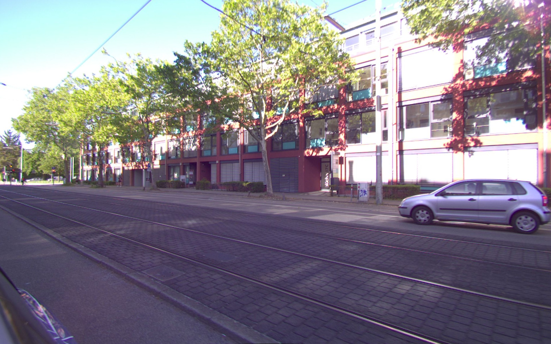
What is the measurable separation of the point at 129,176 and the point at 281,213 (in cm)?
4231

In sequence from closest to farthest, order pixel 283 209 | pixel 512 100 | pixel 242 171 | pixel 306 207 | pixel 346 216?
1. pixel 346 216
2. pixel 283 209
3. pixel 306 207
4. pixel 512 100
5. pixel 242 171

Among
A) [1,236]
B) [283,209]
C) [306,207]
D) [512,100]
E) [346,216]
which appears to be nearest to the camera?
[1,236]

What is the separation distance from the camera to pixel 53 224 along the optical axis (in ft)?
27.8

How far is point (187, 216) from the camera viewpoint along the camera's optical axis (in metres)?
10.0

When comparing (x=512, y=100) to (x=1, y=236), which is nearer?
(x=1, y=236)

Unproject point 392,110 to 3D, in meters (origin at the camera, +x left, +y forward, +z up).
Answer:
(-8.12, 19.23, 3.97)

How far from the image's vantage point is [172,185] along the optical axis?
114 ft

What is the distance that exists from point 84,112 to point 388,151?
123ft

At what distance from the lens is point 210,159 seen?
32431 millimetres

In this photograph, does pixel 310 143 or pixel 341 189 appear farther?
pixel 310 143

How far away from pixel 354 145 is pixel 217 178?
16.3m

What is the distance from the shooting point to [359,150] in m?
20.8

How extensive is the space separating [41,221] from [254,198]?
12.6m

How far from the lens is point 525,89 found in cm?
1507

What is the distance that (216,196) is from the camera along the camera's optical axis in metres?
24.4

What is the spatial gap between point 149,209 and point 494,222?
12.5 meters

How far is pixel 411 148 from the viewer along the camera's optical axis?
18.5m

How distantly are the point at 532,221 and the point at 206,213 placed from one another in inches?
387

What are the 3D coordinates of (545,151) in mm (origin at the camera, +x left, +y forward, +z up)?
(-13720, 14341, 956)

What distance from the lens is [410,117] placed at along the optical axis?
73.7ft

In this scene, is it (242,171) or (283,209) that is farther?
(242,171)

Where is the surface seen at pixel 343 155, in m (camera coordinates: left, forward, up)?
(-5.44, 21.60, 1.11)
